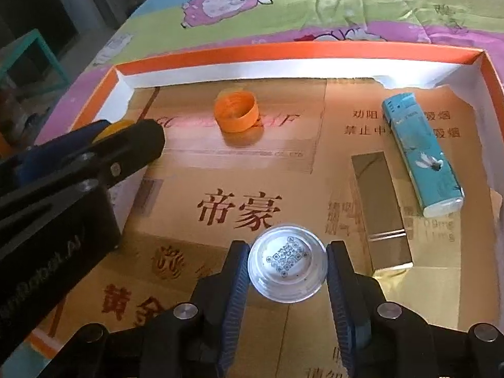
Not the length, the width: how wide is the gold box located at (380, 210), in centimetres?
1.7 cm.
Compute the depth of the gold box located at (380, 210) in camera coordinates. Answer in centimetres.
13.9 cm.
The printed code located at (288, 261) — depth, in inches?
4.6 in.
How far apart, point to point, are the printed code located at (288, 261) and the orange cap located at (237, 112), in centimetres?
12.4 cm.
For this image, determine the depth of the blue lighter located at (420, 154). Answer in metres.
0.159 m.
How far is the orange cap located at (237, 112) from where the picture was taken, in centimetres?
21.2 cm.
